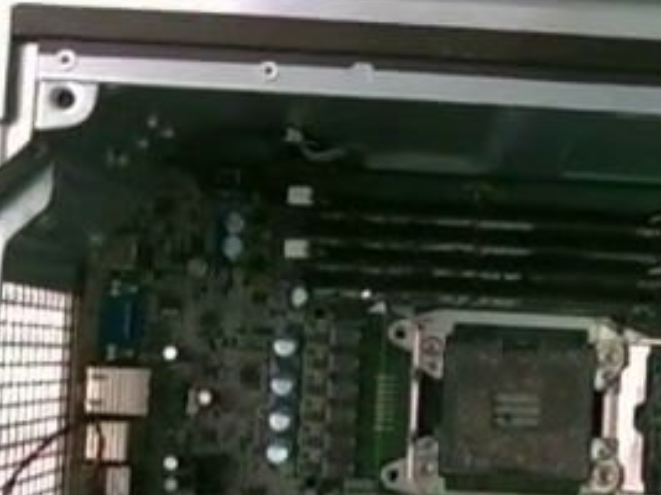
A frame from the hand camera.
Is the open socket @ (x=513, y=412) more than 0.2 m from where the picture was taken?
yes
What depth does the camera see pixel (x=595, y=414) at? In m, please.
0.374 m
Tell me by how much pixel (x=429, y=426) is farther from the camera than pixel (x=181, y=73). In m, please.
0.130 m
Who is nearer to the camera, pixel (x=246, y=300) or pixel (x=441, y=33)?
pixel (x=441, y=33)
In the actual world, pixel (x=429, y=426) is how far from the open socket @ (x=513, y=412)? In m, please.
0.033 m
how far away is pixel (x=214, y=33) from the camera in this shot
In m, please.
0.248 m
